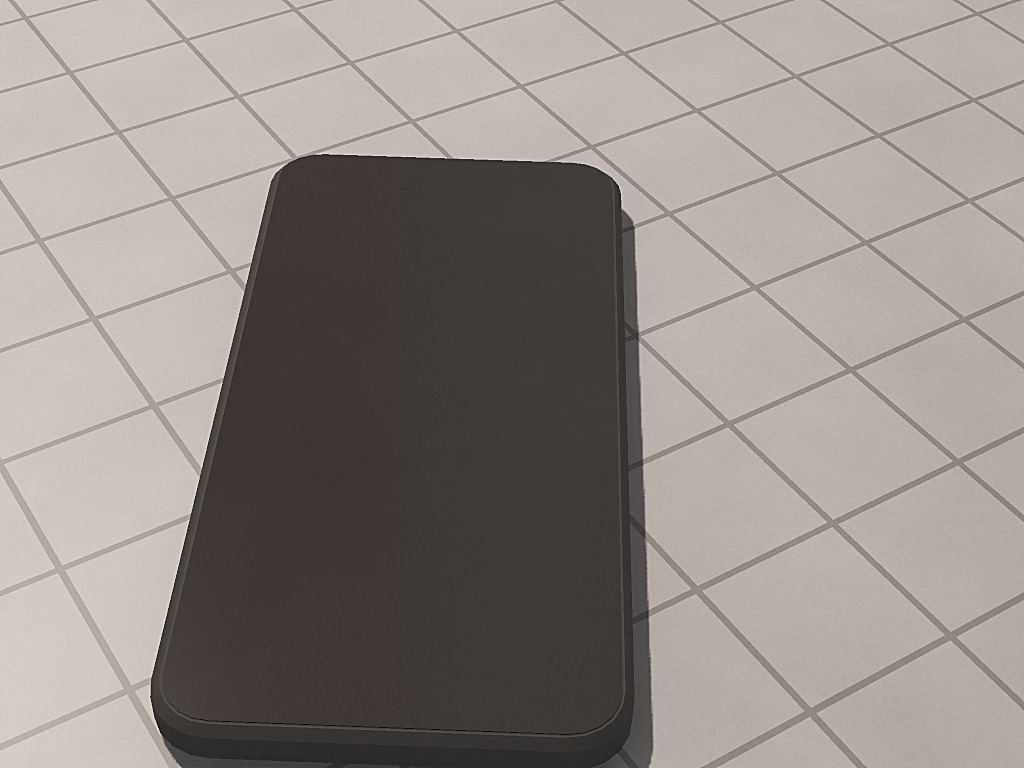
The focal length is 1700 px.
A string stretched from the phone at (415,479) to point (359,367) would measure 1.2 in.
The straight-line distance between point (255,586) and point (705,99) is 7.2 in.
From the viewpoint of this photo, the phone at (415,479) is 11.5 in away.
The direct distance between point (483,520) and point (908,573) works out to 2.9 in.
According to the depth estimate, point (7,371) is 12.7 in from the camera.
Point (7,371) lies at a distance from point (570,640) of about 5.0 in.
